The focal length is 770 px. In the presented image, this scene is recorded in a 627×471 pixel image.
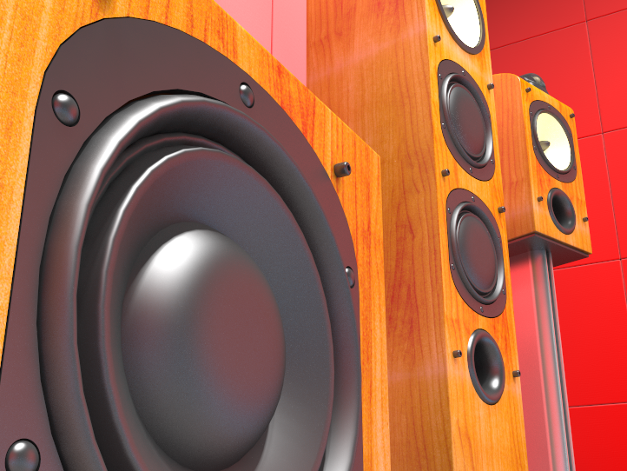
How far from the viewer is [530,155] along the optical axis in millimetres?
1566

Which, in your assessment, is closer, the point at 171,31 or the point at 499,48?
the point at 171,31

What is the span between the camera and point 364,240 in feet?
1.75

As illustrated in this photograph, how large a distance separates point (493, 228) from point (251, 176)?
0.77 meters

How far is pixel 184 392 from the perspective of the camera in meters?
0.34

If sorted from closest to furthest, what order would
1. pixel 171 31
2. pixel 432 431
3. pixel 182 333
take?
1. pixel 182 333
2. pixel 171 31
3. pixel 432 431

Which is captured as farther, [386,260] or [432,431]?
[386,260]

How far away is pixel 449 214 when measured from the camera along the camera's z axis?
1.04 meters

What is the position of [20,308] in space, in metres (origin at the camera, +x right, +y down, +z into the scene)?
(-0.10, 0.03, 0.27)

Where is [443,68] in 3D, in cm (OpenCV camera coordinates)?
(19, -24, 113)

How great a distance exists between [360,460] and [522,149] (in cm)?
122

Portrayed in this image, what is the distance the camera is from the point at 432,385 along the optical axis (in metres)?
0.95

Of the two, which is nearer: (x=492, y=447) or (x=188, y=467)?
(x=188, y=467)

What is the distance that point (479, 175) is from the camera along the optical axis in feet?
3.75

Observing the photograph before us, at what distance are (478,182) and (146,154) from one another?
843mm

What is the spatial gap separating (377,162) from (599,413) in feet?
7.54

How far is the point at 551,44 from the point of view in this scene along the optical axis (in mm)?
3126

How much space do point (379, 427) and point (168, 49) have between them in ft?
0.90

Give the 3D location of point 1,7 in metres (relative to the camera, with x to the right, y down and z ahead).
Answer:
(-0.12, -0.08, 0.29)

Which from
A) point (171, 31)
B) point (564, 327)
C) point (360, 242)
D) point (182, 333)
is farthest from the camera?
point (564, 327)

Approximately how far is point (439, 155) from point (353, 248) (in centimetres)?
57

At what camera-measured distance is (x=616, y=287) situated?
2692 millimetres

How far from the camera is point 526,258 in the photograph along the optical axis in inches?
62.5
